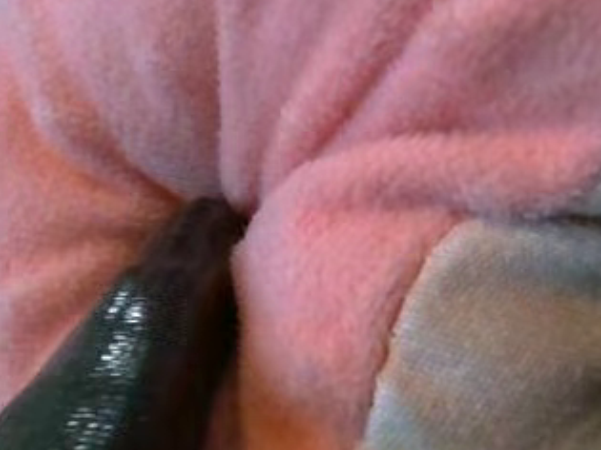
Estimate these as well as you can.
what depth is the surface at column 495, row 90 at 6.2 cm.
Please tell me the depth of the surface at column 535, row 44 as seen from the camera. 5.9 cm.
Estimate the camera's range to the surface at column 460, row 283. 6.4 cm.
